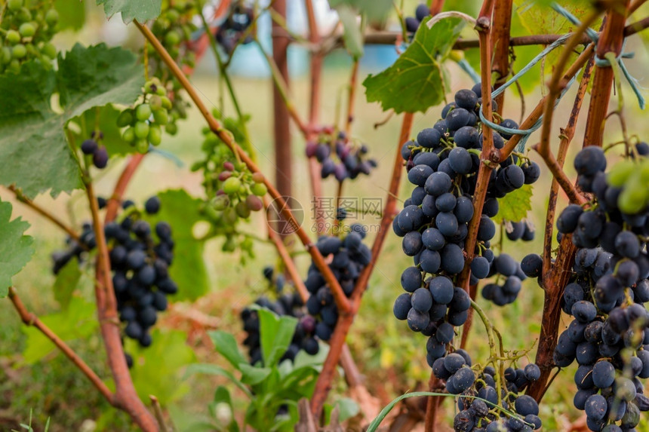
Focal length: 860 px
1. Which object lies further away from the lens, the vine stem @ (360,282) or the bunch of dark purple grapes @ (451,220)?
the vine stem
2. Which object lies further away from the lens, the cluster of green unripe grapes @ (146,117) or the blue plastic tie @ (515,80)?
the cluster of green unripe grapes
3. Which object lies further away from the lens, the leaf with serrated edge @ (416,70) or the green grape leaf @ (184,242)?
the green grape leaf
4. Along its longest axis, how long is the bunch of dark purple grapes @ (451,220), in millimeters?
187 mm
